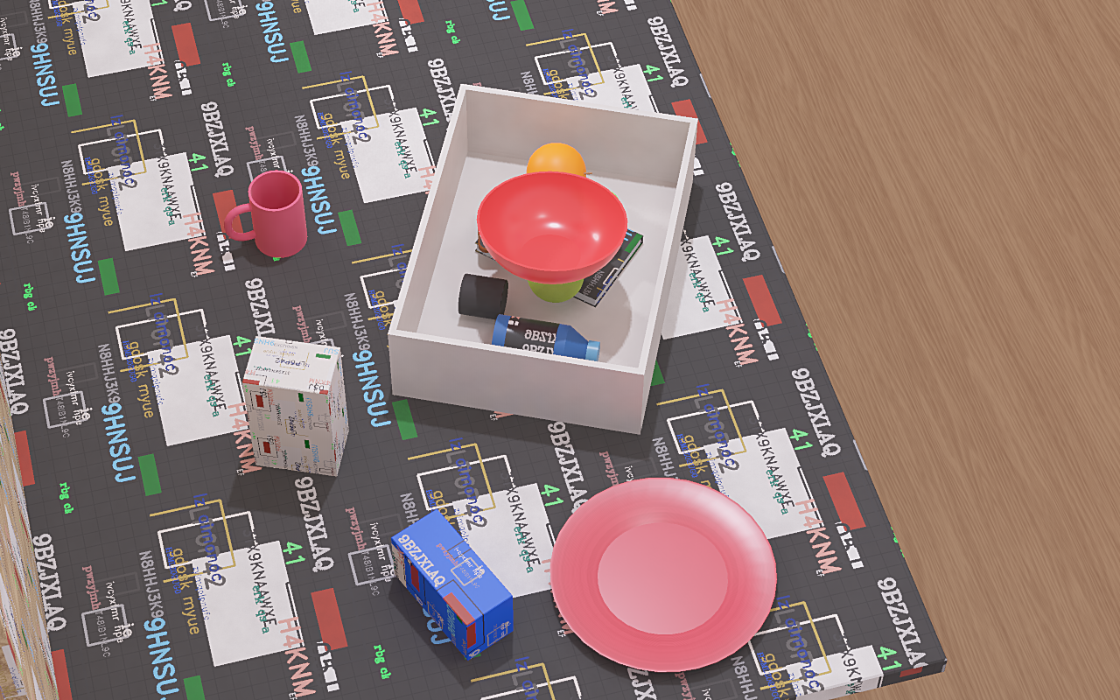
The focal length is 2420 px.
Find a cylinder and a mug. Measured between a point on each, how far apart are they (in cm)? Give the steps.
Cylinder: at (482, 296), depth ≈ 291.7 cm
Mug: at (273, 214), depth ≈ 294.5 cm
Offset in the image plane ≈ 27.4 cm
Depth offset = 294.5 - 291.7 = 2.8 cm
Total distance = √(offset in the image plane² + depth offset²) = √(27.4² + 2.8²) = 27.5 cm
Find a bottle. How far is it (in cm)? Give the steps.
Position in the image: (543, 338)
Edge pixels: (494, 329), (600, 346)
Size in pixels = √((600 - 494)² + (346 - 329)²) = 107 px
True size ≈ 12.7 cm
Depth = focal length × true size / size in pixels = 2420 × 12.7 / 107 = 287.2 cm
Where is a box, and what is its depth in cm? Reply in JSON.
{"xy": [296, 405], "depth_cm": 271.3}
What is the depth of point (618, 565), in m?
2.745
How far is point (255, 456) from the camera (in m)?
2.810
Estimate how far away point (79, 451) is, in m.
2.836
